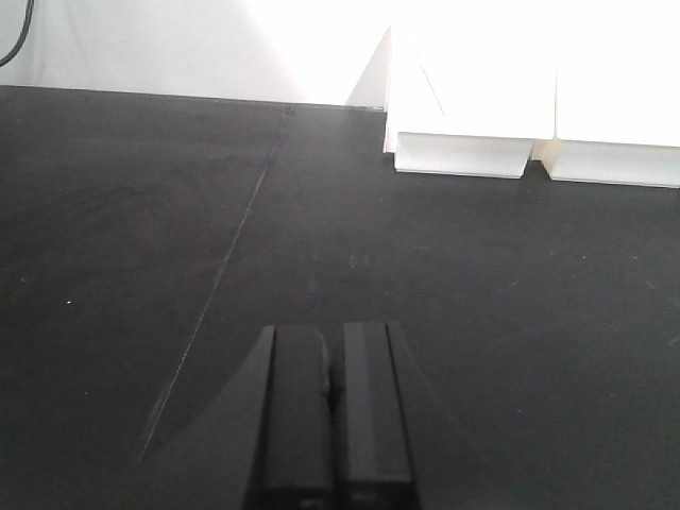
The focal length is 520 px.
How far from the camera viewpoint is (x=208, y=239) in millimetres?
429

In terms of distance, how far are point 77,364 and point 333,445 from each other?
0.277 m

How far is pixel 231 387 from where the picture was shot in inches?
3.60

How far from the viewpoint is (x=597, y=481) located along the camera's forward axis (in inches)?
10.34

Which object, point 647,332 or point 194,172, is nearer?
point 647,332

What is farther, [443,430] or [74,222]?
[74,222]

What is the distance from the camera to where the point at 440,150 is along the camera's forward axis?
51.6 centimetres

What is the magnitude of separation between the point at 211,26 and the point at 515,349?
558 mm

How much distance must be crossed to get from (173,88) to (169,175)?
0.260m

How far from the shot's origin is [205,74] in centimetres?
71.9

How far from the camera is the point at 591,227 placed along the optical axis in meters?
0.465

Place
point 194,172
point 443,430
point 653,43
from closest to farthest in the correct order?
point 443,430 < point 194,172 < point 653,43

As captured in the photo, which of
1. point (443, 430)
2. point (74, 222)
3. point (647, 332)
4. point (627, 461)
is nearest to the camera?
point (443, 430)

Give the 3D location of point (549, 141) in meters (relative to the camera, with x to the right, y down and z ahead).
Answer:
(0.220, -0.088, 0.530)

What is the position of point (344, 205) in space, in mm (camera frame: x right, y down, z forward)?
(13, -23, 485)

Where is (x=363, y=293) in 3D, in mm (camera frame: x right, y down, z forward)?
(24, 46, 378)

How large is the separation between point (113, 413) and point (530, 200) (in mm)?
397

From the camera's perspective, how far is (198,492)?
0.208 feet

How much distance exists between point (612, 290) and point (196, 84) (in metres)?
0.573

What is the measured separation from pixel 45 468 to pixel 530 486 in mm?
236

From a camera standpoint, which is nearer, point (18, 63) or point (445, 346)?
point (445, 346)

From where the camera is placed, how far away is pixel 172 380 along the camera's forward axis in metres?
0.304

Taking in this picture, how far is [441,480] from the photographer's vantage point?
0.067m
